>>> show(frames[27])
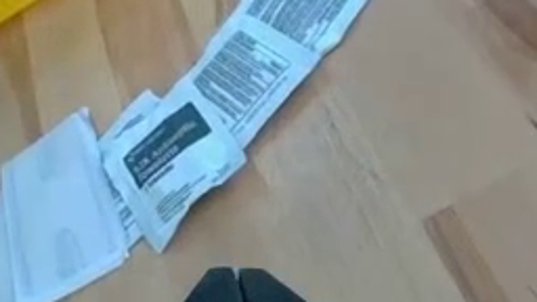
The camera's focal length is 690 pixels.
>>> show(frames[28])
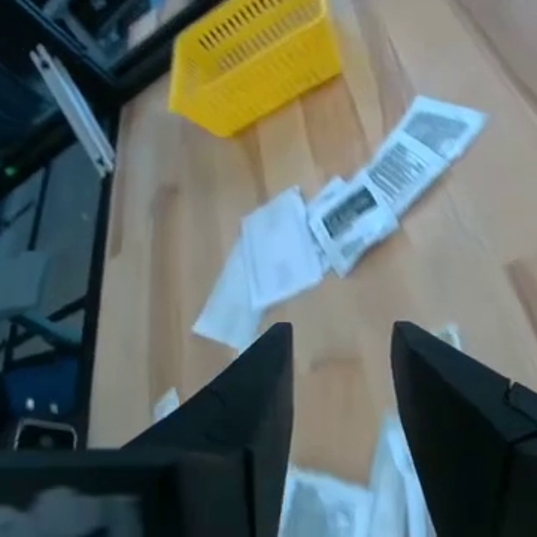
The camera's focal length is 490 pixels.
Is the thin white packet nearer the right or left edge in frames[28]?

Right

